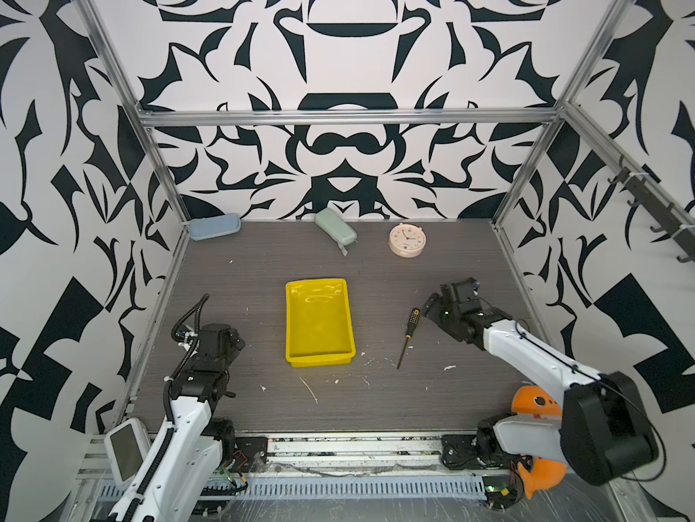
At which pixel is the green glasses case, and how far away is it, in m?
(344, 236), 1.154 m
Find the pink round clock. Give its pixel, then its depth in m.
(406, 241), 1.143 m
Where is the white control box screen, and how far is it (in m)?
(118, 441), 0.736 m
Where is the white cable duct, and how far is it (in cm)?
(217, 487), 74.1 cm
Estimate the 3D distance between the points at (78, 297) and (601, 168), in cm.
129.7
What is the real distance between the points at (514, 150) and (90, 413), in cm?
138.6
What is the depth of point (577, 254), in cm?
88.7
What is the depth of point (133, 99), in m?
0.91
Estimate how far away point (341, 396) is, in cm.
85.0
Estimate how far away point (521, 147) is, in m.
1.04
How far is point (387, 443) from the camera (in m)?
0.78
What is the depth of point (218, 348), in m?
0.65
